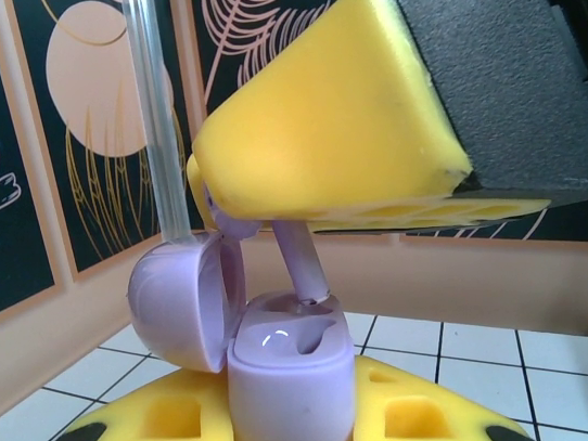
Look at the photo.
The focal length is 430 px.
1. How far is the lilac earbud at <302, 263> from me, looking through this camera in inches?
I'd estimate 3.1 inches.
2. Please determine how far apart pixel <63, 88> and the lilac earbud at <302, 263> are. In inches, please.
Around 27.1 inches, point to point.
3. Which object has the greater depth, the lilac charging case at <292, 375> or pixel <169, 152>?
The more distant is pixel <169, 152>.
